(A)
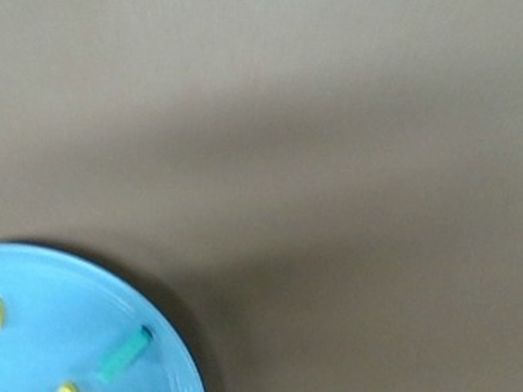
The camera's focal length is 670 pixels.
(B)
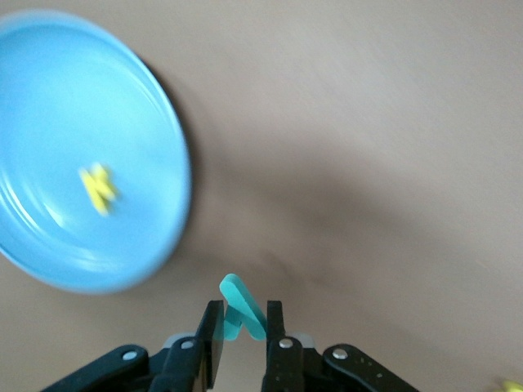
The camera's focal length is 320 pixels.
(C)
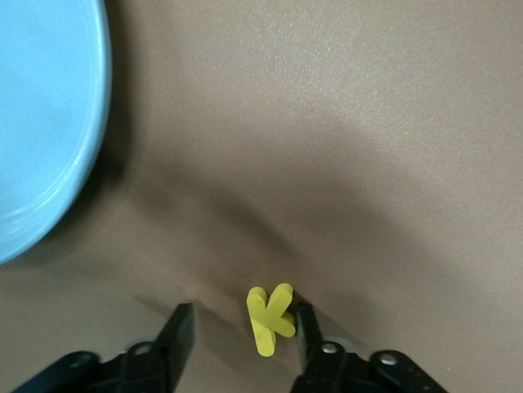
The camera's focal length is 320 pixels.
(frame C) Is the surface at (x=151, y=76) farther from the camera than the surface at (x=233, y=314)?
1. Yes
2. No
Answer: 2
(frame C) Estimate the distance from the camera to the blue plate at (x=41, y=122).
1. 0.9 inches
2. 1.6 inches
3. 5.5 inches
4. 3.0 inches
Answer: 3
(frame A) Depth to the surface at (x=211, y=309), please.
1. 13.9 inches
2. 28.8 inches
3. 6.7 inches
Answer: 1
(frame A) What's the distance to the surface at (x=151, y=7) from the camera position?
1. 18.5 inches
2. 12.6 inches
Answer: 2
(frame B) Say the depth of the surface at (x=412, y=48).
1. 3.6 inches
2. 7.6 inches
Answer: 2
